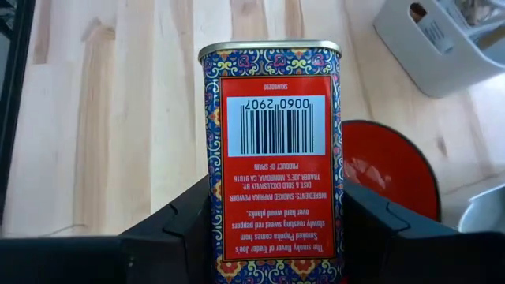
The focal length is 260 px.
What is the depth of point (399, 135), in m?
0.204
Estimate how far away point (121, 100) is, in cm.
27.5
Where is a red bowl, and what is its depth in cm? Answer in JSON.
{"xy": [387, 165], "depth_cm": 21.6}
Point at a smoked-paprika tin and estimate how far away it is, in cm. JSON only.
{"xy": [272, 79], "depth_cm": 7.6}
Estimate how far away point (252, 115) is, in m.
0.076
